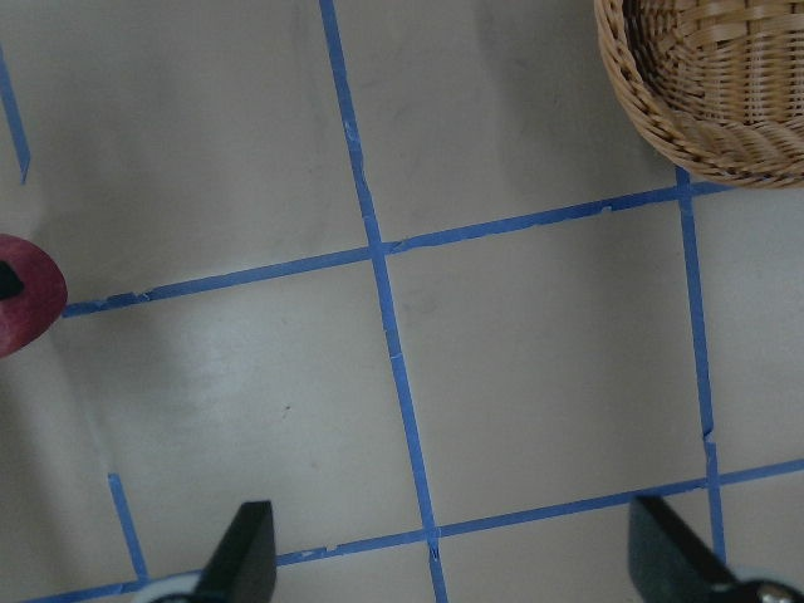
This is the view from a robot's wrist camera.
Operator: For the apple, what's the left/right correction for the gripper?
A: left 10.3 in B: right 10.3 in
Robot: A
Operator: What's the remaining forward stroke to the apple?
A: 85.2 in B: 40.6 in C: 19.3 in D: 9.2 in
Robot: D
